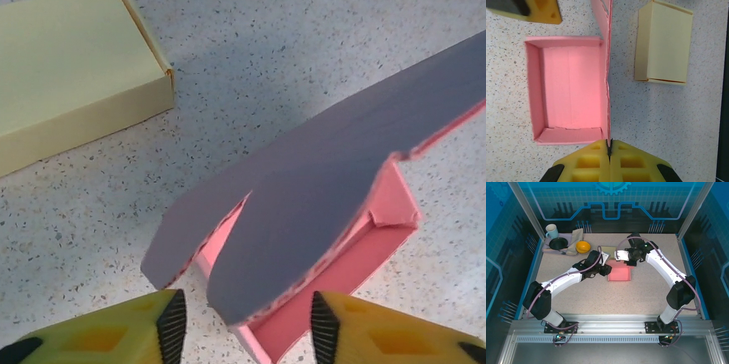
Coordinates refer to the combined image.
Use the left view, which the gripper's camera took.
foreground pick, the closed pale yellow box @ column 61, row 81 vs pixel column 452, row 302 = the closed pale yellow box @ column 61, row 81
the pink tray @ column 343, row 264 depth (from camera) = 24.2 centimetres
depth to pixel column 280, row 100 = 29.6 centimetres
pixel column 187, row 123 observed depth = 27.3 centimetres
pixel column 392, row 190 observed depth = 23.8 centimetres
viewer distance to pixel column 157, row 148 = 26.2 centimetres
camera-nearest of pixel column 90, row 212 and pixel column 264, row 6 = pixel column 90, row 212
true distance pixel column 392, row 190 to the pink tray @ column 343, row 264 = 6.5 centimetres
